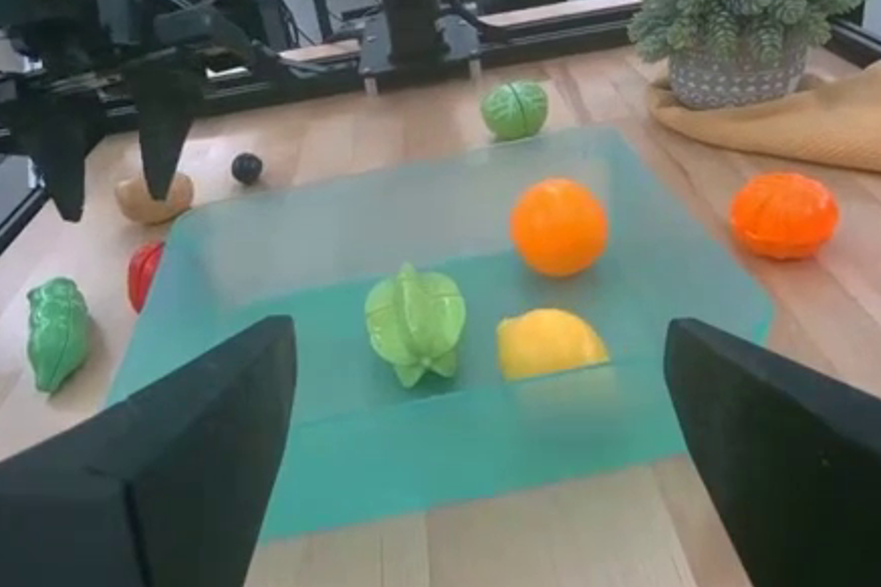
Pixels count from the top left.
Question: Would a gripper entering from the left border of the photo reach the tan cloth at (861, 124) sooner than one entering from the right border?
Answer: no

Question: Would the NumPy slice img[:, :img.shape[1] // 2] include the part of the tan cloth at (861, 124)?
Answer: no

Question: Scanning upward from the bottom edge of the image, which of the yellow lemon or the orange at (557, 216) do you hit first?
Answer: the yellow lemon

